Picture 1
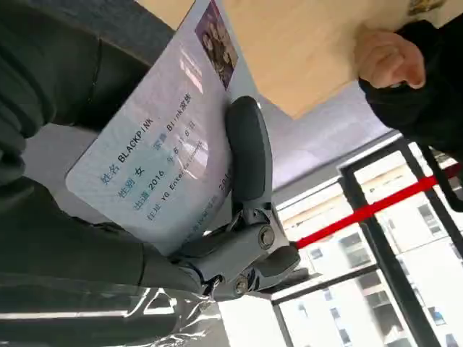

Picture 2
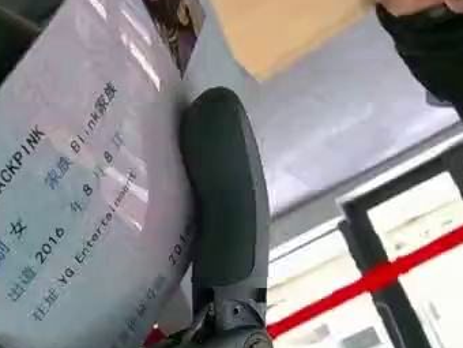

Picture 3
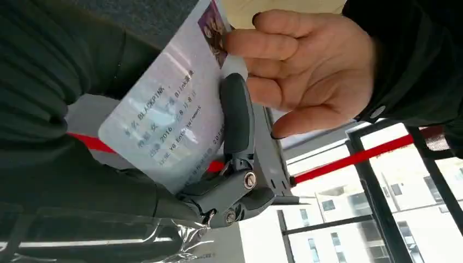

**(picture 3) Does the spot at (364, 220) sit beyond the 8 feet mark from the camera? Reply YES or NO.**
YES

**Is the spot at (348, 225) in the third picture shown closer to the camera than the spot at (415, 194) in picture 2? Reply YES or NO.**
YES

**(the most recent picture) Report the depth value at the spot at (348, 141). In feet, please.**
~10.6 feet

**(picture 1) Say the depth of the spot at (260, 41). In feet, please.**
~1.3 feet

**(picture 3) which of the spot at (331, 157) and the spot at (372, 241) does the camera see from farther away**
the spot at (331, 157)

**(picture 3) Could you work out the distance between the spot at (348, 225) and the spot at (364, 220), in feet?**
~0.7 feet

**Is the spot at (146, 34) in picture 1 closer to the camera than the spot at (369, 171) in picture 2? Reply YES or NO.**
YES

